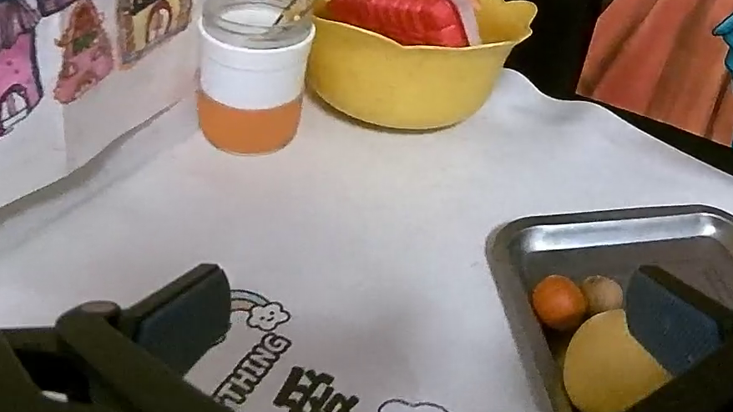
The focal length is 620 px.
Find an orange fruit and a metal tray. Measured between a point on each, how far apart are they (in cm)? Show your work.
Orange fruit: pixel (558, 304), depth: about 33.2 cm
Metal tray: pixel (712, 251), depth: about 41.4 cm
Difference across the image: about 13.6 cm
Depth difference = 41.4 - 33.2 = 8.2 cm
Straight-line distance = sqrt(difference across the image^2 + depth difference^2) = sqrt(13.6^2 + 8.2^2) = 15.9 cm
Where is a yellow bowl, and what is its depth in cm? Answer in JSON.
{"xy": [391, 86], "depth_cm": 45.8}
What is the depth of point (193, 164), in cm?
41.4
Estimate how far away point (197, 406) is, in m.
0.07
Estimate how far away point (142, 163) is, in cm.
39.7
